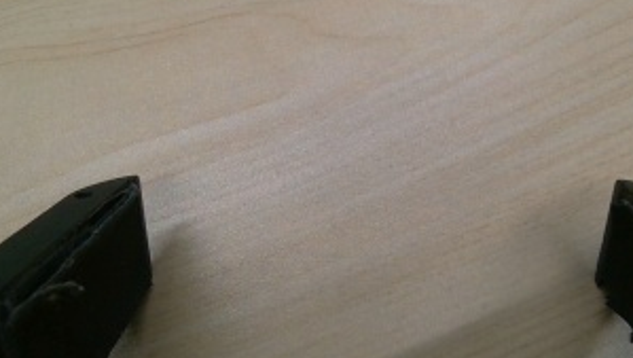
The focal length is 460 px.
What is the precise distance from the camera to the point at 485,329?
9.6 cm

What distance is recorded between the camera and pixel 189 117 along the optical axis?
0.366 ft

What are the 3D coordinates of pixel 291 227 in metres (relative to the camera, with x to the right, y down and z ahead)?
(-0.005, 0.011, 0.102)

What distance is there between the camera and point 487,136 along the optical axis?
10.8cm

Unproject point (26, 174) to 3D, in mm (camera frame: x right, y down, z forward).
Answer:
(-67, -1, 108)

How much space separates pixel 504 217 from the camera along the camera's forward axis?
3.99 inches

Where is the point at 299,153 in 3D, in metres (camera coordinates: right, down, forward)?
(-0.004, -0.006, 0.108)

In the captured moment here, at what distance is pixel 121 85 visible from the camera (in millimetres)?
115

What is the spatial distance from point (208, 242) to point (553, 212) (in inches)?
3.05

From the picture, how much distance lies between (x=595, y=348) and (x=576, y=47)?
0.074m

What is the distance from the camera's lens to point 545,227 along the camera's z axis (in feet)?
0.330

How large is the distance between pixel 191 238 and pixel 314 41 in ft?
0.190

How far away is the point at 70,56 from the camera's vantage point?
0.119 meters

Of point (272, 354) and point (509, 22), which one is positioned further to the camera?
point (509, 22)

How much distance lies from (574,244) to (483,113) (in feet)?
0.119

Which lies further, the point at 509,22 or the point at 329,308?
the point at 509,22

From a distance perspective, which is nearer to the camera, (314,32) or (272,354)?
(272,354)

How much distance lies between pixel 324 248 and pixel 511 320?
4.2 cm

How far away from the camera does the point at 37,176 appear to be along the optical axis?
108 mm

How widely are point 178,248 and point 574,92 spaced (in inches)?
4.03

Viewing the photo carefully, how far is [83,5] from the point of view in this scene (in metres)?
0.125
